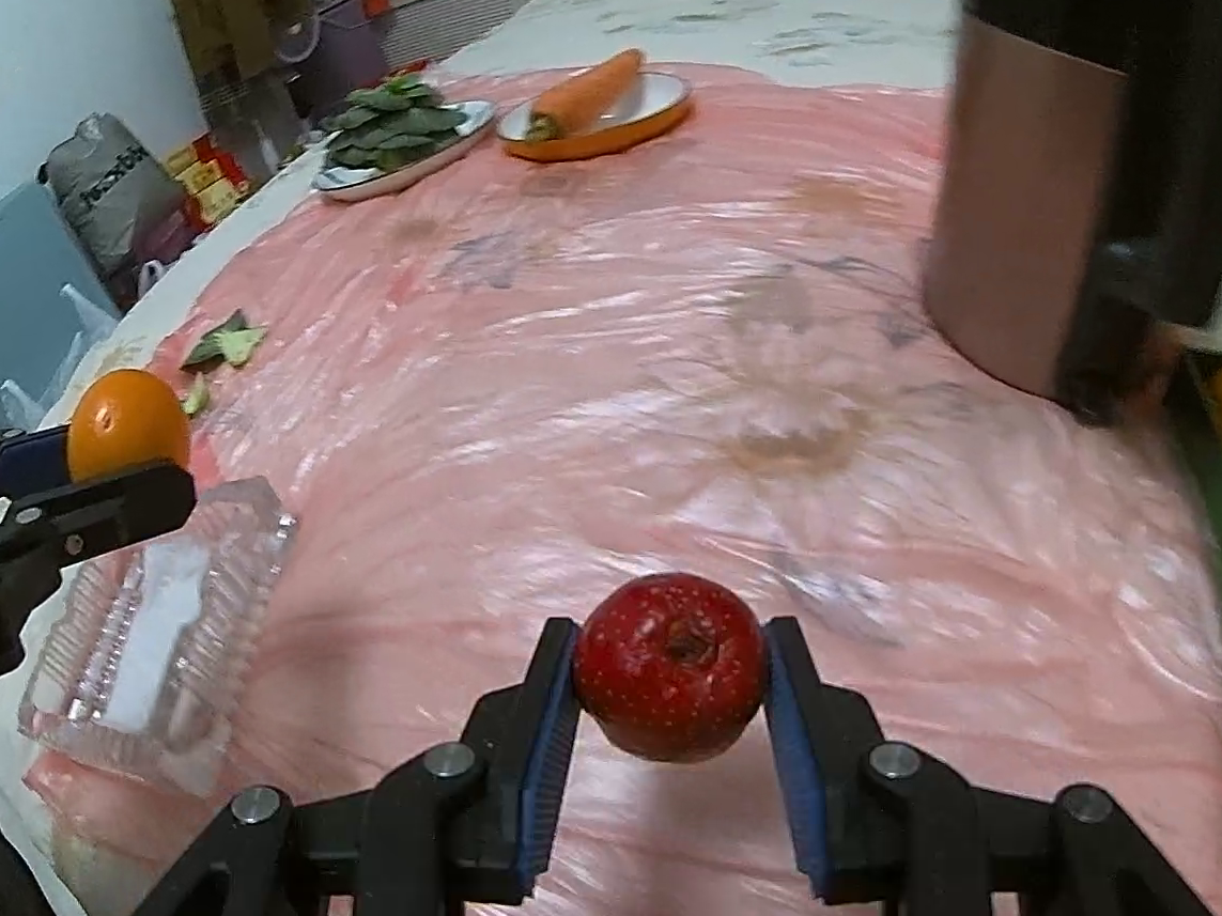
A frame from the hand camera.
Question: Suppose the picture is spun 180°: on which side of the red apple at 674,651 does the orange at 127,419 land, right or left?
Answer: right

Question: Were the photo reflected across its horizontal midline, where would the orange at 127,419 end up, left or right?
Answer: left

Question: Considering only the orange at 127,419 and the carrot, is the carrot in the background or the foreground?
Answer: the background

